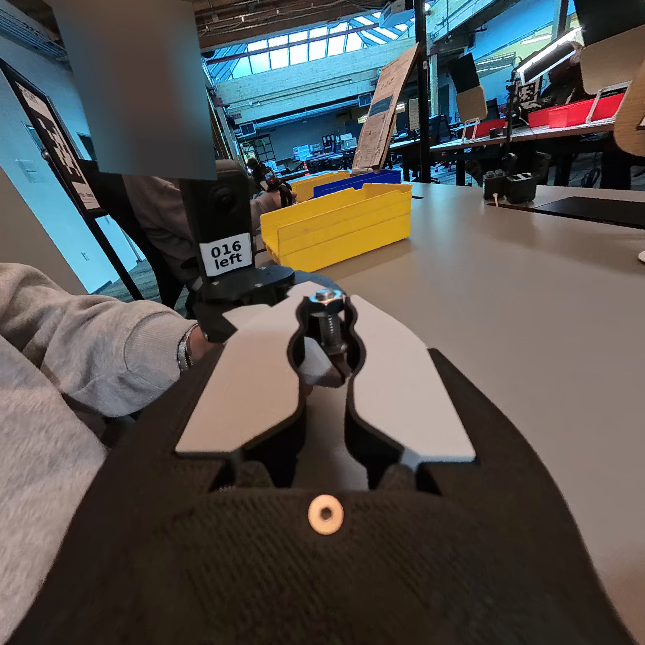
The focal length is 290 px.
Length of the straight line joining point column 198, row 259 and point column 219, row 448?
A: 0.301 m
B: 0.472 m
C: 0.192 m
C
Is point column 191, row 260 in front of point column 614, row 39, as seen from the camera?
A: No
B: Yes
B
how far between point column 585, row 626 and point column 532, row 217
A: 1.169 m
B: 0.679 m
B
Please verify whether the lens is less than 0.5 m from point column 198, row 259.
A: No
B: Yes
B
point column 585, row 626 further from lens than point column 532, row 217
A: No
B: Yes
A
How far from the camera would you say point column 8, row 532 is?
A: 0.102 m
B: 0.357 m
C: 0.055 m
D: 0.191 m
D
the depth at point column 219, row 448?
A: 0.111 m
B: 0.066 m
B
